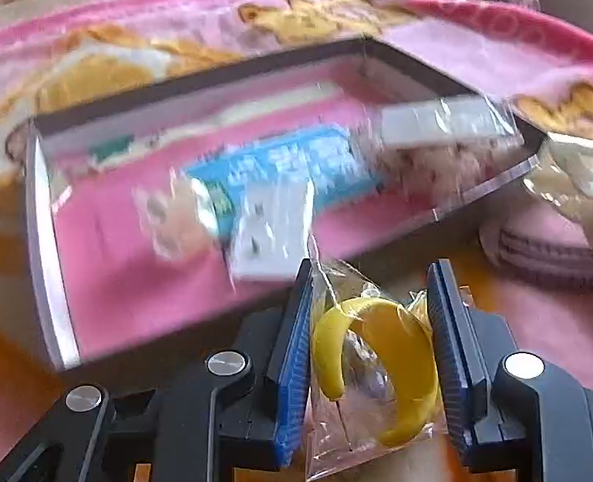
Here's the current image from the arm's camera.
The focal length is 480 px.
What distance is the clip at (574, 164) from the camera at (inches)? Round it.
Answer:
The depth is 6 inches.
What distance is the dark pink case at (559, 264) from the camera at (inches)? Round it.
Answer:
The depth is 9 inches.
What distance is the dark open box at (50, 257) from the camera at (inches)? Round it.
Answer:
The depth is 10 inches.
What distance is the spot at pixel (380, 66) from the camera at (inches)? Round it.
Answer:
The depth is 16 inches.
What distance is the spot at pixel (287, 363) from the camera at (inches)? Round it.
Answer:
The depth is 3 inches.
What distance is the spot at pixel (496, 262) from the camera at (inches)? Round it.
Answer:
The depth is 10 inches.
